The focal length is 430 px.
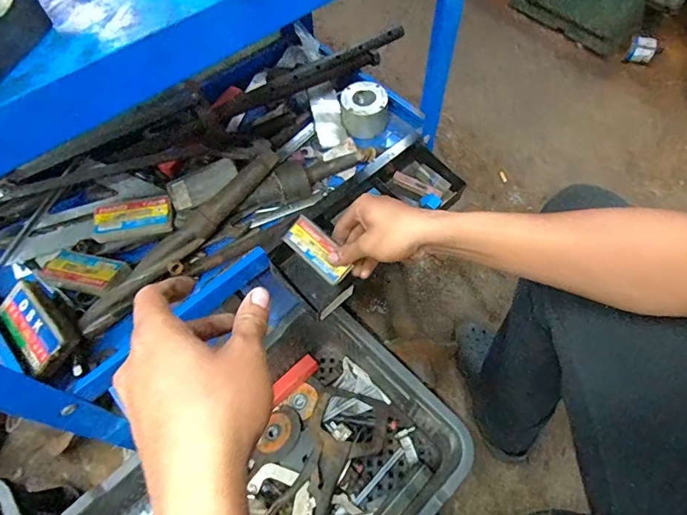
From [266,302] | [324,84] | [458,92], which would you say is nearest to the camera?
[266,302]

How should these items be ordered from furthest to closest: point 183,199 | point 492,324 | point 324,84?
point 492,324 → point 324,84 → point 183,199

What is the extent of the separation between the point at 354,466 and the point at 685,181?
108.7 centimetres

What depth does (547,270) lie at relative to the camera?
0.393 meters

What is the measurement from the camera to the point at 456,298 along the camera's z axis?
3.147 ft

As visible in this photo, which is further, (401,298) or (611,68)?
(611,68)

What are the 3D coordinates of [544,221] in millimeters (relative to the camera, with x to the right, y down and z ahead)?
(183, -32, 384)

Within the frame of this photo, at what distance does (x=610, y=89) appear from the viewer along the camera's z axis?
122.3 cm

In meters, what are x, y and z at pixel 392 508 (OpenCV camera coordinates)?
(0.080, 0.404, 0.696)

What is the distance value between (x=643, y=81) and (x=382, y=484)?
1.318 metres

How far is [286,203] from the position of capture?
62.7cm

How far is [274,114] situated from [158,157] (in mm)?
188

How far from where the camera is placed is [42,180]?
1.976 ft

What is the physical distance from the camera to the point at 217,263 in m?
0.587

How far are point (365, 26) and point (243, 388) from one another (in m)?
1.554

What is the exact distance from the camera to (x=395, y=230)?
432 mm

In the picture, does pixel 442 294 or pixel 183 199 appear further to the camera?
pixel 442 294

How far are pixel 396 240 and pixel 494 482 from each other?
0.581 m

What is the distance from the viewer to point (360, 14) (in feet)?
4.837

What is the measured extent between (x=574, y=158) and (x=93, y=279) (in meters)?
1.126

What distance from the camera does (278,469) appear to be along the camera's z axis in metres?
0.745

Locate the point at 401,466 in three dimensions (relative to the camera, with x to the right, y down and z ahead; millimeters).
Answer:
(105, 373, 769)

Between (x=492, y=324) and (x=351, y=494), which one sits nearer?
(x=351, y=494)
